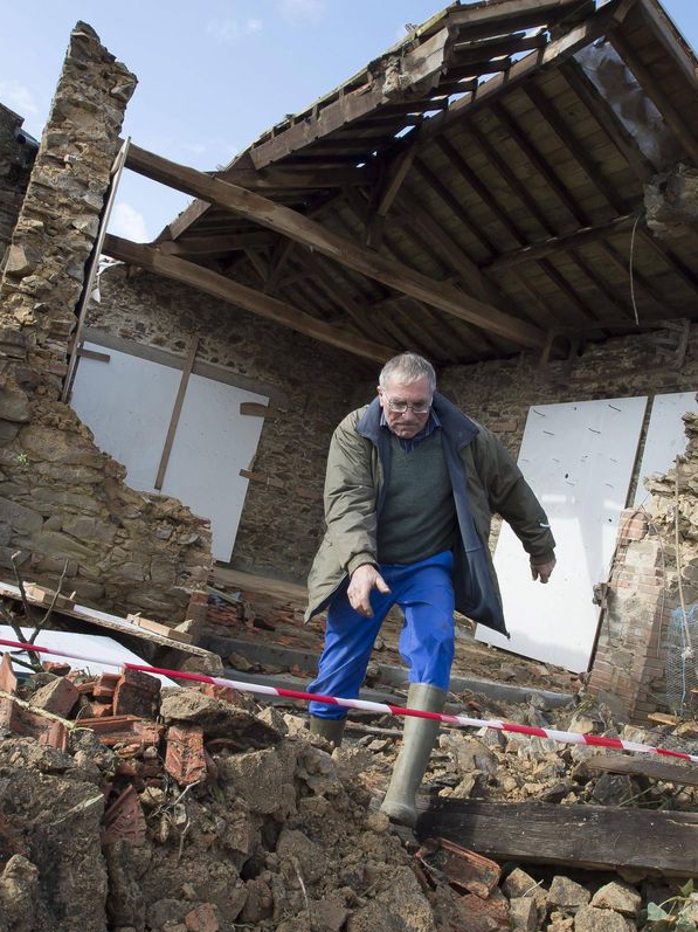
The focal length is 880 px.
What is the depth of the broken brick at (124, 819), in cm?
235.9
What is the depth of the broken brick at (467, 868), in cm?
298.0
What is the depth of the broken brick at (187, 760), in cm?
261.1
